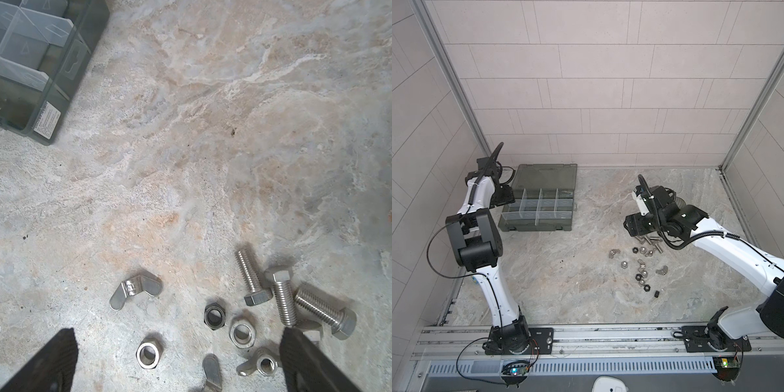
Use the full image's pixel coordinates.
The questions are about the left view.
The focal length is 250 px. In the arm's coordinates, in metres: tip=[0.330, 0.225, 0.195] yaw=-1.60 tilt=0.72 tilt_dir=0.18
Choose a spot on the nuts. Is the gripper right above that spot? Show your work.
Nuts: pixel (242, 333)
Spot straight below the gripper: (205, 292)
Gap right in the image ≈ 0.036 m
Gap up in the image ≈ -0.037 m
Image right, in the arm's axes = (cos(yaw), sin(yaw)) = (cos(-1.60), sin(-1.60)) = (-0.029, -1.000)
Image up, in the arm's axes = (-sin(yaw), cos(yaw)) = (1.000, -0.029)
Move = gap right * image right + gap up * image up = 0.036 * (-0.029, -1.000) + (-0.037) * (1.000, -0.029) = (-0.038, -0.035) m
New position = tip + move = (0.330, 0.225) + (-0.038, -0.035) = (0.292, 0.190) m
Distance to move = sqrt((-0.038)^2 + (-0.035)^2) = 0.052 m
Lined up (within 0.02 m)? 0.052 >= 0.02, so no
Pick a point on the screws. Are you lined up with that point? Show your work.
Screws: pixel (281, 294)
Spot straight below the gripper: (205, 292)
Gap right in the image ≈ 0.073 m
Gap up in the image ≈ -0.001 m
Image right, in the arm's axes = (cos(yaw), sin(yaw)) = (cos(-1.60), sin(-1.60)) = (-0.029, -1.000)
Image up, in the arm's axes = (-sin(yaw), cos(yaw)) = (1.000, -0.029)
Move = gap right * image right + gap up * image up = 0.073 * (-0.029, -1.000) + (-0.001) * (1.000, -0.029) = (-0.003, -0.073) m
New position = tip + move = (0.330, 0.225) + (-0.003, -0.073) = (0.327, 0.152) m
Distance to move = sqrt((-0.003)^2 + (-0.073)^2) = 0.073 m
Lined up (within 0.02 m)? 0.073 >= 0.02, so no
